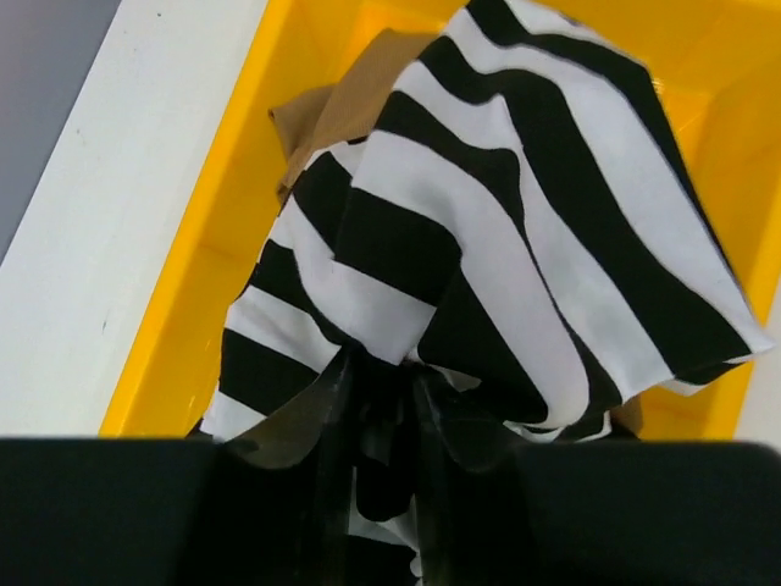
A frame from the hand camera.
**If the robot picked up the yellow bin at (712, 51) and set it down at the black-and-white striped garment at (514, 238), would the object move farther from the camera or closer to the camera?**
Closer

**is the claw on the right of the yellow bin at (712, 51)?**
No

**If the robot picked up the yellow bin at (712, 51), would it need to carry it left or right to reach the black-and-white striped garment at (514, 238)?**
Left

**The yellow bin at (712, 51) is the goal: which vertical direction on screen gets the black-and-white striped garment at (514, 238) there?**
Up

